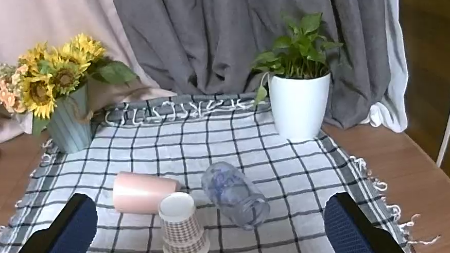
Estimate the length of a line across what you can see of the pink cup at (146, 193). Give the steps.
Actual size ≈ 6.9 cm
Edge pixels: (144, 214), (148, 174)
Apparent size = sqrt((148 - 144)^2 + (214 - 174)^2) = 40 px
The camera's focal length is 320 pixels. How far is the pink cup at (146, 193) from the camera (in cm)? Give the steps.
Depth = focal length * actual size / apparent size = 320 * 6.9 / 40 = 55.2 cm
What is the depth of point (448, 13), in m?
0.460
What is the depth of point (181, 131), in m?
0.798
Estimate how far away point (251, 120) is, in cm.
81.2
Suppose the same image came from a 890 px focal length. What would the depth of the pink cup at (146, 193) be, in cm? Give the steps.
Depth = focal length * actual size / apparent size = 890 * 6.9 / 40 = 153.5 cm
